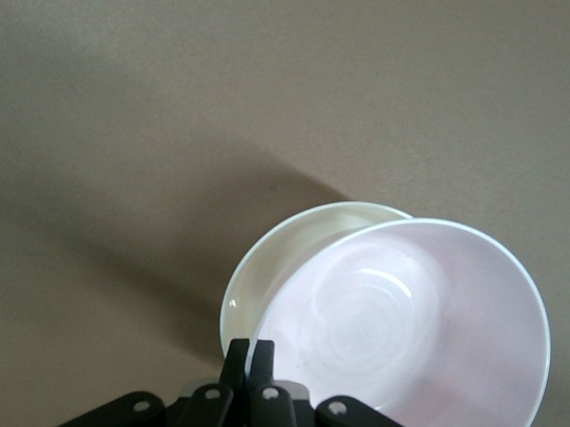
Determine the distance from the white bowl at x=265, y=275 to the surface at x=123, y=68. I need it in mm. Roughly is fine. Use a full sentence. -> A straight line from the white bowl at x=265, y=275 to the surface at x=123, y=68 would be 125 mm long.
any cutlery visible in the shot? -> No, there's no cutlery in view.
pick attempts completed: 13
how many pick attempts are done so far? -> 13 pick attempts
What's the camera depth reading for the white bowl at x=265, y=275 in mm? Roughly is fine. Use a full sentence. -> The white bowl at x=265, y=275 is at a depth of 216 mm.
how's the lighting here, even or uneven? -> It's uneven, with a soft dark shadow stretching across the left side.
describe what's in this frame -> A black gripper is at the rim of a pale pinkish-white bowl, which overlaps a cream-colored bowl on a plain tan-brown surface.
